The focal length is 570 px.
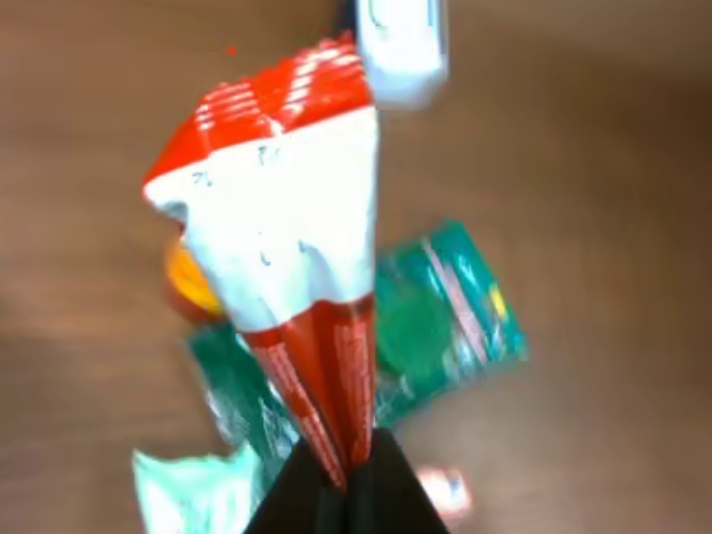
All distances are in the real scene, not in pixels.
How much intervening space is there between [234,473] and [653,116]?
758 millimetres

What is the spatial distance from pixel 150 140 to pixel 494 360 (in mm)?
348

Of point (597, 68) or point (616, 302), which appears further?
point (597, 68)

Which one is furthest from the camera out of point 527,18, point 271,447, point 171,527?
point 527,18

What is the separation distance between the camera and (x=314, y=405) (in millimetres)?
77

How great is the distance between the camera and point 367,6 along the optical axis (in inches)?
19.75

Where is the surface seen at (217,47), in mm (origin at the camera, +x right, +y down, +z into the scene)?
(-124, -195, 499)

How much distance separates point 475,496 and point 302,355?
45.5cm

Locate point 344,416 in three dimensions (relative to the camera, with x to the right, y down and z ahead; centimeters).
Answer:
(-0.2, 2.0, 7.8)

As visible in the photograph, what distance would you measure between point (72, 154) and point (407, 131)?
0.312m

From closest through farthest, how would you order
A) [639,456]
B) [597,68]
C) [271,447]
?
[271,447]
[639,456]
[597,68]

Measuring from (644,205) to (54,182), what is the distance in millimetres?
674

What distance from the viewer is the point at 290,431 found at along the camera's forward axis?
0.411 metres

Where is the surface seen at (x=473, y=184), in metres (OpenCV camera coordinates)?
(0.123, -0.087, 0.595)

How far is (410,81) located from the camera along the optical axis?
544 millimetres

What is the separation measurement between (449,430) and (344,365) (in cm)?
43.8

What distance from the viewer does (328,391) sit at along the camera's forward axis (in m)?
0.078

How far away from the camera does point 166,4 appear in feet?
1.600

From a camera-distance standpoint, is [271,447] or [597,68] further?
[597,68]

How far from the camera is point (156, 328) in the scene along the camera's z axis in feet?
1.313

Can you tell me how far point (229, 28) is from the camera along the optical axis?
0.511 metres

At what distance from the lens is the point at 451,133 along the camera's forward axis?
602 millimetres

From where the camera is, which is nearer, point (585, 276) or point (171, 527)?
point (171, 527)
